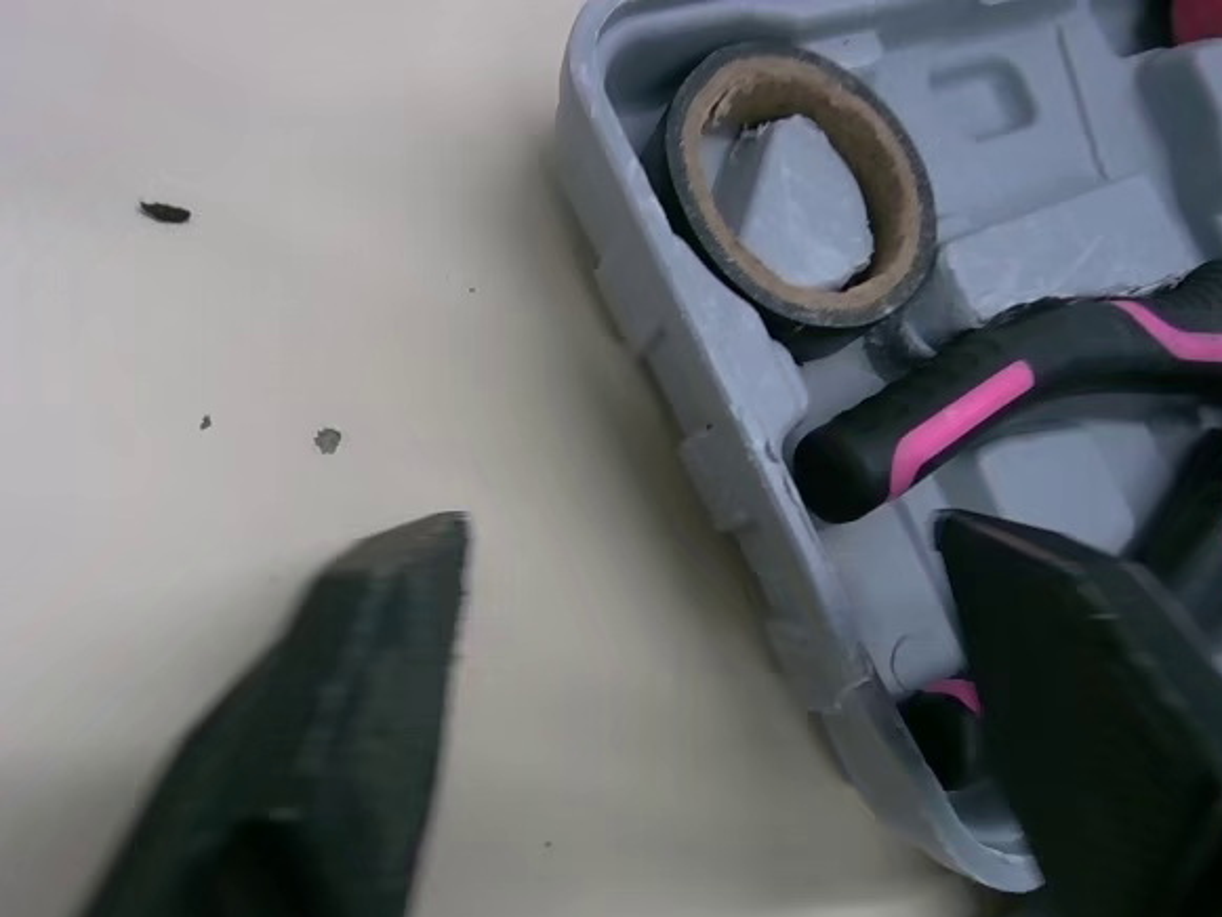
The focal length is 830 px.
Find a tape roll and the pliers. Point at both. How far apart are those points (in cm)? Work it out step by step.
Tape roll: pixel (705, 240), depth ≈ 10.1 cm
Pliers: pixel (989, 402), depth ≈ 11.1 cm
Difference in the image plane ≈ 4.3 cm
Depth difference = 11.1 - 10.1 = 1.0 cm
Total distance = √(difference in the image plane² + depth difference²) = √(4.3² + 1.0²) = 4.4 cm
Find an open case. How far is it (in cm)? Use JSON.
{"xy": [678, 398], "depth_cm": 10.4}
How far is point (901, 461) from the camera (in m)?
0.10
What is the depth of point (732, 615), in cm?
11.0
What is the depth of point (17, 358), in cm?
9.2
